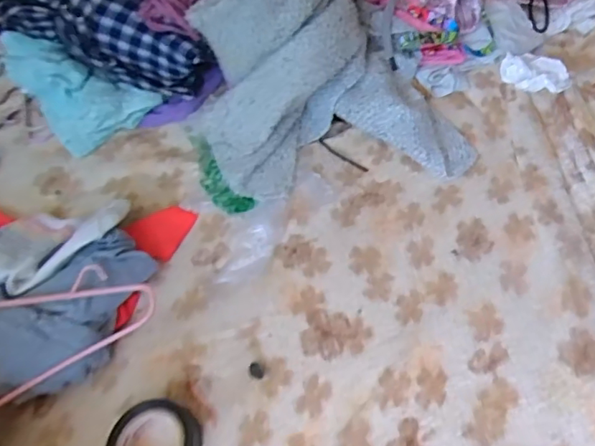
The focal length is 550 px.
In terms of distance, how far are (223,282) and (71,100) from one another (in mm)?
301

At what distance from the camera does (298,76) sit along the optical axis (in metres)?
0.557

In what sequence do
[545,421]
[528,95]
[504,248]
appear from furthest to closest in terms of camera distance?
[528,95] > [504,248] > [545,421]

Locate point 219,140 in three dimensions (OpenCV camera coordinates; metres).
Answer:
(-0.083, -0.092, 0.620)

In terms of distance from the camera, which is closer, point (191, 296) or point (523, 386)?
point (523, 386)

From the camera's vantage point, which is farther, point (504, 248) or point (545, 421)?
point (504, 248)

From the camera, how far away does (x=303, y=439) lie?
0.482 metres

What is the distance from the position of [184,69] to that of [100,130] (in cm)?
12.7

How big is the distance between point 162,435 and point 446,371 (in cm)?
23.7

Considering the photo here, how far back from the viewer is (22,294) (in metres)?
0.549

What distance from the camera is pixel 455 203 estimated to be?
56.0cm

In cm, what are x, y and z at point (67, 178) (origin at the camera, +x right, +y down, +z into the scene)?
(-25.3, -5.3, 66.1)

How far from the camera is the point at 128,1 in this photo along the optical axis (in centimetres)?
61.6

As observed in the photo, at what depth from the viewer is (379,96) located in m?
0.590

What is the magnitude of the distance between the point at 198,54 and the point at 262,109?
96mm

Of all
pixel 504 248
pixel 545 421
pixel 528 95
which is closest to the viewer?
pixel 545 421

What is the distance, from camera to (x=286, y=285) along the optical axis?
55.5 centimetres

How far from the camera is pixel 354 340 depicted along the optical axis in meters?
0.511

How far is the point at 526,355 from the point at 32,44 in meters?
0.671

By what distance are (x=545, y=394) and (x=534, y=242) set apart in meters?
0.142

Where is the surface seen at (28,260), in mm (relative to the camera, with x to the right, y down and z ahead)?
(-246, 31, 563)

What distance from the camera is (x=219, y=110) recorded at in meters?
0.611

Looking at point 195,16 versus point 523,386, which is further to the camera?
point 195,16
